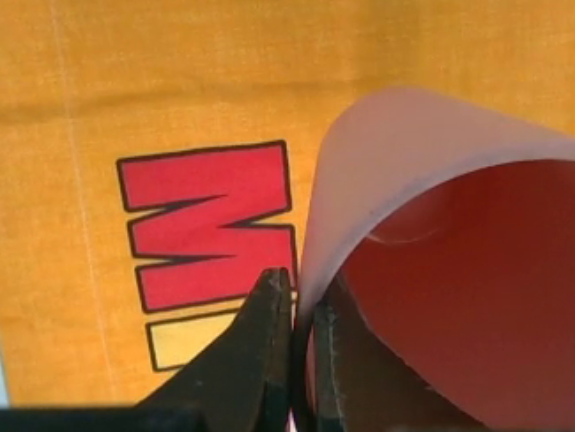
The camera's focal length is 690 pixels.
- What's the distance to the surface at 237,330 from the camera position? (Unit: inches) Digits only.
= 4.2
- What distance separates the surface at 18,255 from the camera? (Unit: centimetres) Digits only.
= 30.5
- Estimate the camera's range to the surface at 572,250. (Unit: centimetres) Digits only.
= 18.2
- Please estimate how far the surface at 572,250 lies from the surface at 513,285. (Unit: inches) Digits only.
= 1.0
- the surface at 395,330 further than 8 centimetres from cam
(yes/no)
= yes
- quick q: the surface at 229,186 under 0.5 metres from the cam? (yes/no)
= yes
